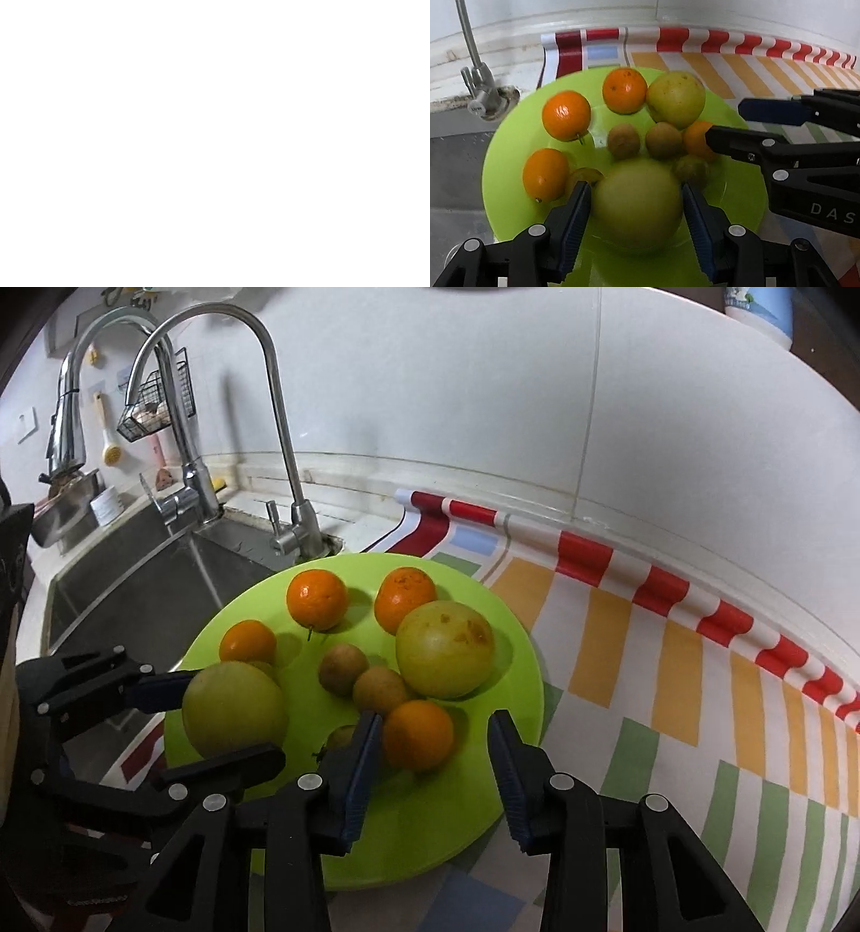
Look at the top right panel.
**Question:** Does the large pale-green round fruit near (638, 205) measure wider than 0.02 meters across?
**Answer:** Yes

